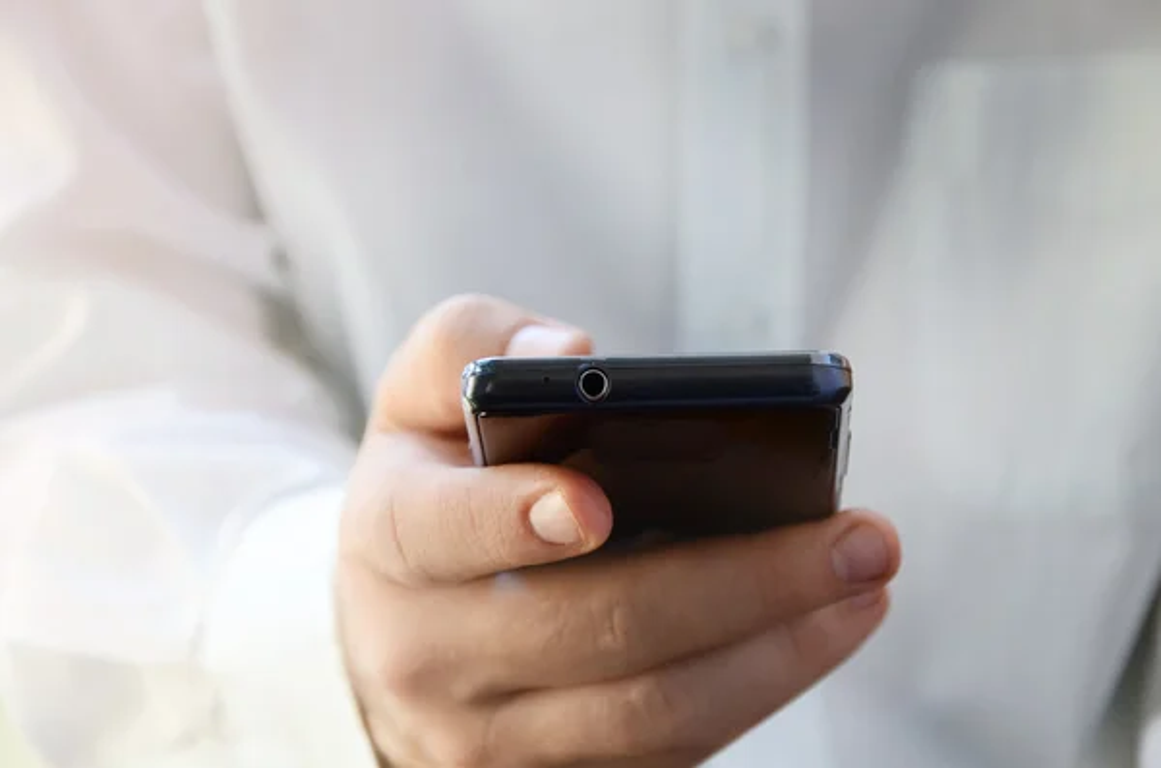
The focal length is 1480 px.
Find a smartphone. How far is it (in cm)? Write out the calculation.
Pixel: (676, 434)
Opposite edges: (467, 414), (846, 453)
Size in the image = √((846 - 467)² + (453 - 414)²) = 381 px
Actual size ≈ 7.0 cm
Depth = focal length × actual size / size in the image = 1480 × 7.0 / 381 = 27.2 cm
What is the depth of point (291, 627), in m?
0.362
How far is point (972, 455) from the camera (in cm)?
40.2
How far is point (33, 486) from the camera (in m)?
0.386
